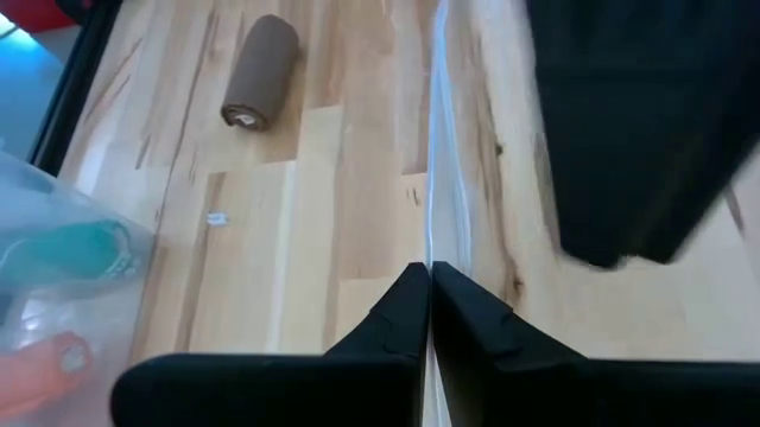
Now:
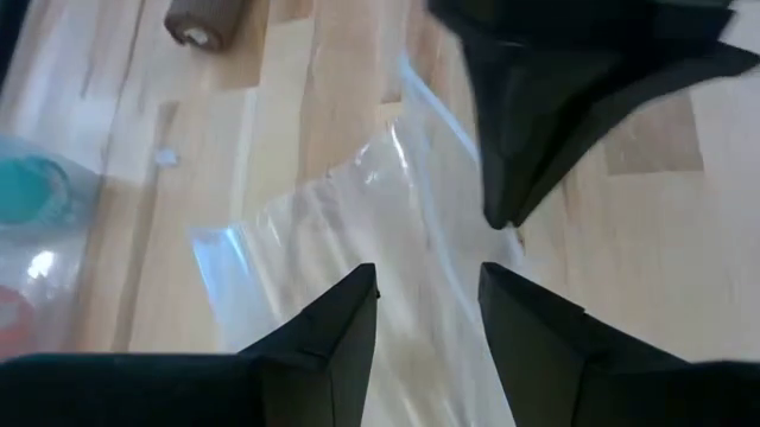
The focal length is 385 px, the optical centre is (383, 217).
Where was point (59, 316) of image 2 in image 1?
[118, 359]
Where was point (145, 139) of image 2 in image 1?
[196, 203]
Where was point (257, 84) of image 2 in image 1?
[295, 158]
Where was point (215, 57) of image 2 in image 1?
[258, 135]
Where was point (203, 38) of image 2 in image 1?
[250, 121]
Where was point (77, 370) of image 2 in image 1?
on the gripper
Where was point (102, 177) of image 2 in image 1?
[156, 236]
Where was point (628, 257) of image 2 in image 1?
[605, 293]
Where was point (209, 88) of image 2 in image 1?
[253, 160]
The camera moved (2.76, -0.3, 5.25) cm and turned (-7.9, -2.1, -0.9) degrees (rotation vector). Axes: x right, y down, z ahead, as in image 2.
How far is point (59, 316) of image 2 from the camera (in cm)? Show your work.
Same point in image 1: (118, 359)
Lens distortion: small
Without the rotation = (118, 359) rotated by (7.9, 2.1, 0.9) degrees = (146, 295)
Shift in x = 146 - 59 = 87 px
Pixels from centre = 146 - 383 = -237 px
Depth = (focal length * move right - pixels from centre * move ahead) / shift = (385 * 2.76 - (-237) * 5.25) / 87 = (1062.6 - (-1244.25)) / 87 = 2306.85 / 87 = 26.5 cm
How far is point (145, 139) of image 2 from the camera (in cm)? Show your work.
Same point in image 1: (196, 203)
Lens distortion: small
Without the rotation = (196, 203) rotated by (7.9, 2.1, 0.9) degrees = (211, 147)
Shift in x = 211 - 145 = 66 px
Pixels from centre = 211 - 383 = -172 px
Depth = (focal length * move right - pixels from centre * move ahead) / shift = (385 * 2.76 - (-172) * 5.25) / 66 = (1062.6 - (-903)) / 66 = 1965.6 / 66 = 29.8 cm
